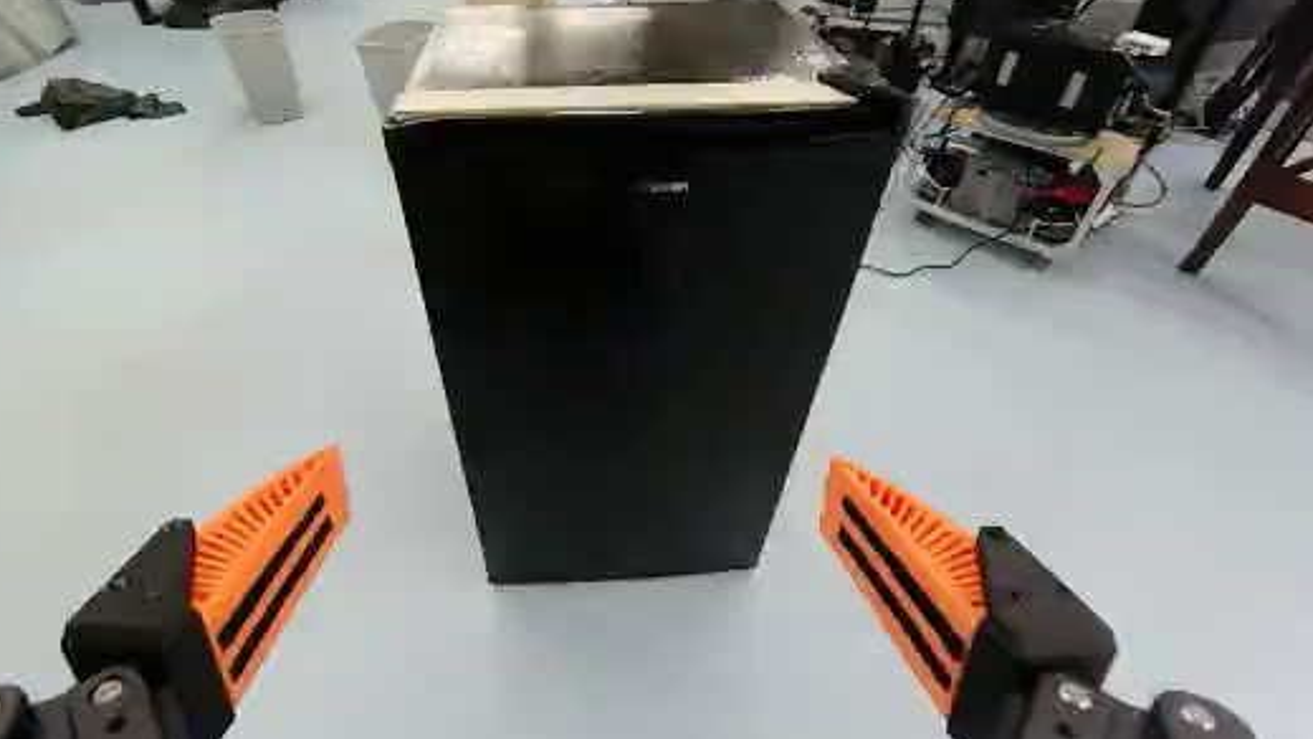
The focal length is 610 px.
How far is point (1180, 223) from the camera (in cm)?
195.2
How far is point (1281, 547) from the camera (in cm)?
107.9
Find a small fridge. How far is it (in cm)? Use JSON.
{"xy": [643, 193], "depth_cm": 57.0}
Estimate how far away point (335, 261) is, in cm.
179.5
